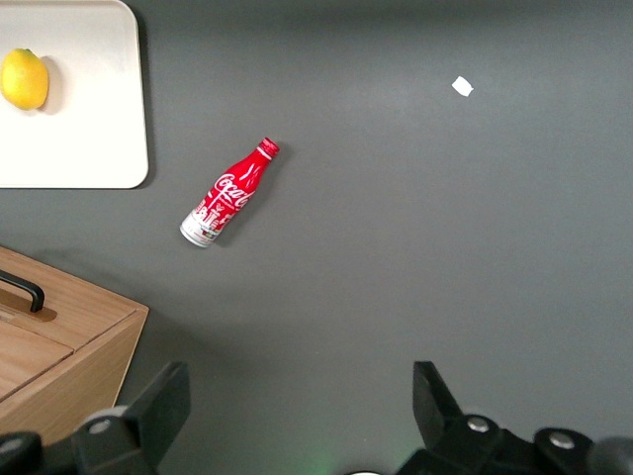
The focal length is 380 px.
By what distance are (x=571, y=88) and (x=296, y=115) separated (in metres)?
0.406

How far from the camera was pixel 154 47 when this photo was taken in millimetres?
556

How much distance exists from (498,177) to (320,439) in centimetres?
52.5

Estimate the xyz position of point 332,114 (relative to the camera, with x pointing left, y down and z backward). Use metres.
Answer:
(-0.017, -0.184, -0.566)

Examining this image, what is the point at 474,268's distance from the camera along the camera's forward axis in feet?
1.972

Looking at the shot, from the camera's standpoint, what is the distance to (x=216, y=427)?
25.90 inches

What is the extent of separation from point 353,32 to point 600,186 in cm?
44.0

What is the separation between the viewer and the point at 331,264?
60.5 cm

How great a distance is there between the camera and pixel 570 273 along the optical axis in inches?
23.63

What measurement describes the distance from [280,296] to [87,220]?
330 mm

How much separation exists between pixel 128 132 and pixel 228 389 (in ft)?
1.463

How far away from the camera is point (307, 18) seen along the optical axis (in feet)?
1.787

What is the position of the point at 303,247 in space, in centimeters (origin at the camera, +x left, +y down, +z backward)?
(2.8, 1.6, -60.1)

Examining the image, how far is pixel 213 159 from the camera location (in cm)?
58.1

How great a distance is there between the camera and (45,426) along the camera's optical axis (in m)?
0.424

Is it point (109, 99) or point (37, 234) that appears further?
point (37, 234)

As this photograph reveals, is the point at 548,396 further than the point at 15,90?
Yes

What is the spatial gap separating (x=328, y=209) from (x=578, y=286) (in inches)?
16.42

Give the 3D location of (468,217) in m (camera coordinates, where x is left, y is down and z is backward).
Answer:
(-0.227, -0.032, -0.588)

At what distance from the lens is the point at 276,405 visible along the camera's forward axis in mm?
649
